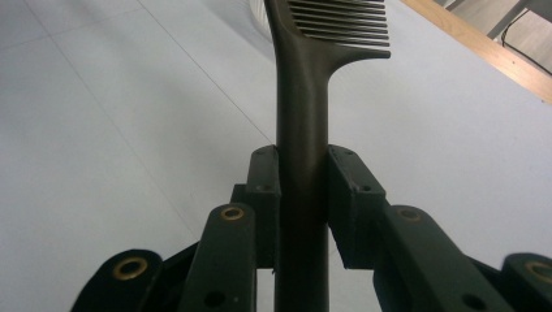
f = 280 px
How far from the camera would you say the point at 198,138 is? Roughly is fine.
Seen from the camera, the point at 198,138 lies at a depth of 231 millimeters.
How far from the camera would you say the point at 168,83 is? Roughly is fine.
Seen from the camera, the point at 168,83 lies at a depth of 253 millimeters.
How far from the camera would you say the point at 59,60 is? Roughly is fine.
Seen from the camera, the point at 59,60 lies at a depth of 247 millimeters.
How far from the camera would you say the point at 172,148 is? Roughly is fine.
Seen from the camera, the point at 172,148 lies at a depth of 222 millimeters.
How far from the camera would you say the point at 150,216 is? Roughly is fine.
Seen from the camera, the point at 150,216 lies at a depth of 194 millimeters.
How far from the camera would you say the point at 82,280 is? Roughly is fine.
Seen from the camera, the point at 82,280 lies at a depth of 169 millimeters.
